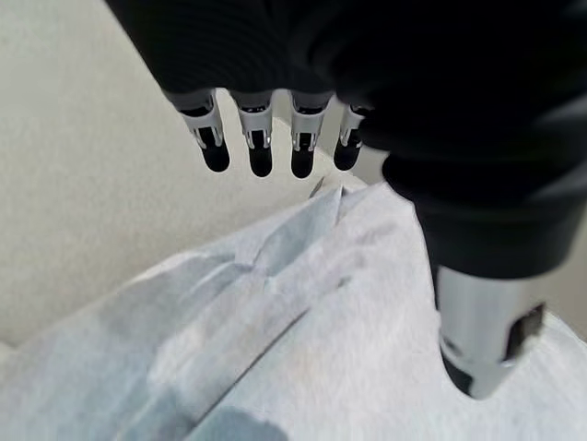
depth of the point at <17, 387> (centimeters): 13.6
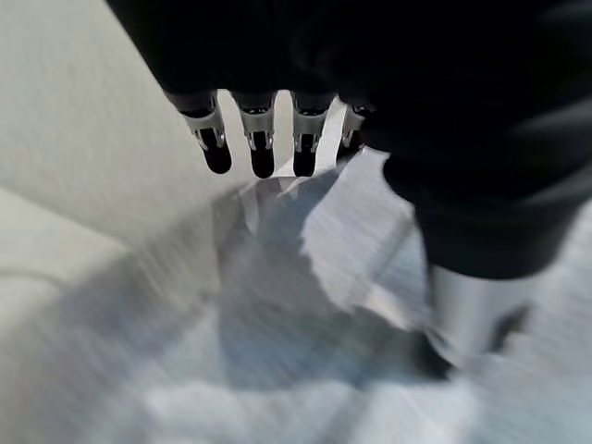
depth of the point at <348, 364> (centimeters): 12.0
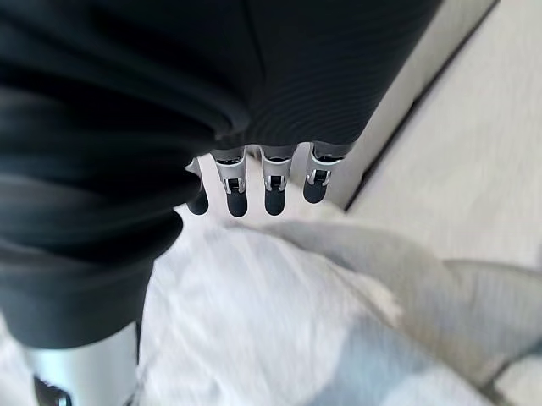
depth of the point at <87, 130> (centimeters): 4.7
